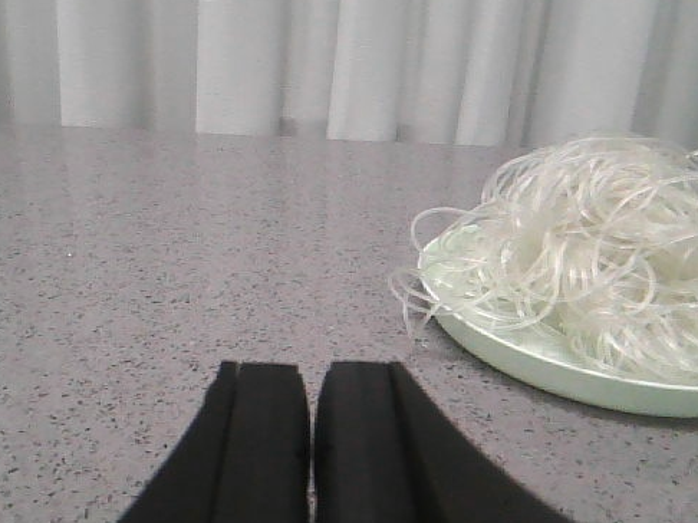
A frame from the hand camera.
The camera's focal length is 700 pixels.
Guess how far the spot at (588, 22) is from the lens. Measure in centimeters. About 69.2 centimeters from the camera.
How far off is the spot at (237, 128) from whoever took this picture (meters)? 0.698 meters.
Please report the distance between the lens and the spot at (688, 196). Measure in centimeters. Somewhere near 30.2 centimeters.
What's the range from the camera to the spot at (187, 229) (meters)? That's 0.445 meters.
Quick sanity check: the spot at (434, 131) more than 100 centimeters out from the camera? no
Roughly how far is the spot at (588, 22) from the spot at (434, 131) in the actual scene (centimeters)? Around 17.7 centimeters, point to point.
